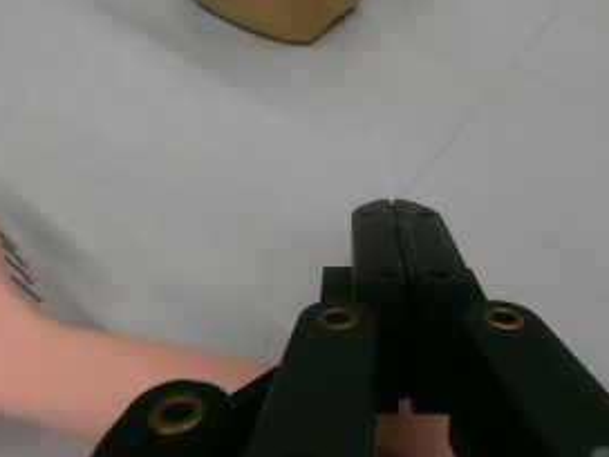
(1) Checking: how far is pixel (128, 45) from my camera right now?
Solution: 20.5 centimetres
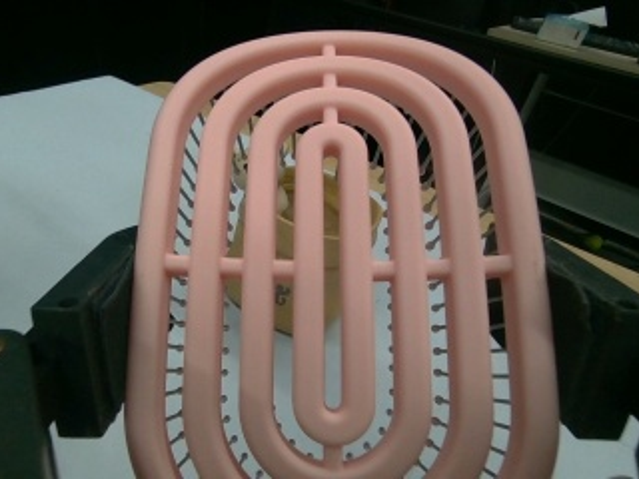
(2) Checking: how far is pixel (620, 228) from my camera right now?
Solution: 150.6 centimetres
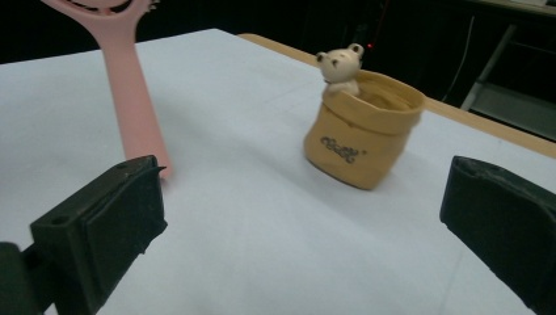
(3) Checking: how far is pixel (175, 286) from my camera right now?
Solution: 16.1 centimetres
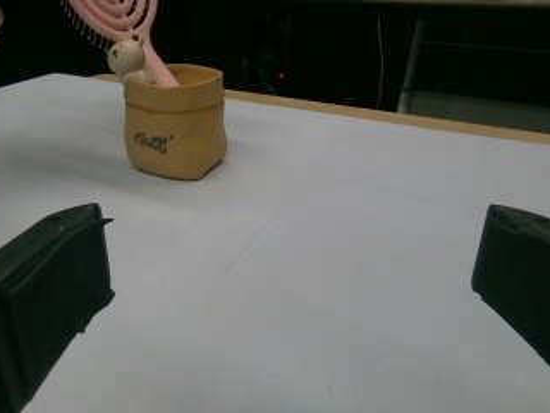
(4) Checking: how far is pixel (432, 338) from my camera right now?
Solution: 17.6 centimetres
